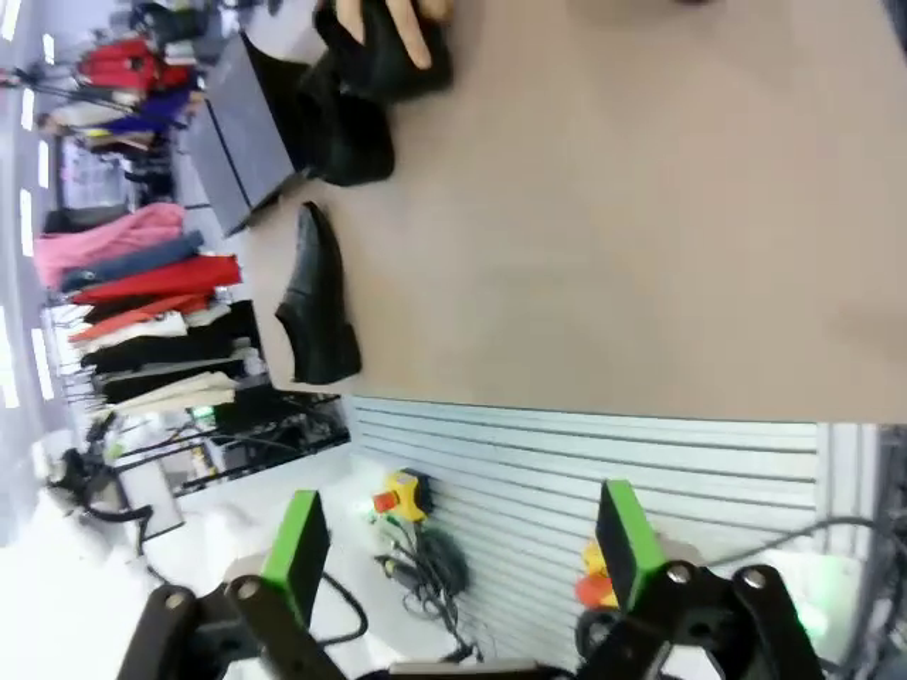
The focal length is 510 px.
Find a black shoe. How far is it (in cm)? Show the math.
Pixel: (309, 312)
Edges: (298, 233), (327, 382)
Apparent span = √((327 − 298)² + (382 − 233)²) = 152 px
True span ≈ 22.8 cm
Distance from the camera = focal length × true span ÷ apparent span = 510 × 22.8 ÷ 152 = 76.5 cm
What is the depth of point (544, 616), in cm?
76.7
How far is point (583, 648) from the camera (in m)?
0.653
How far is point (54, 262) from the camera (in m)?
1.664
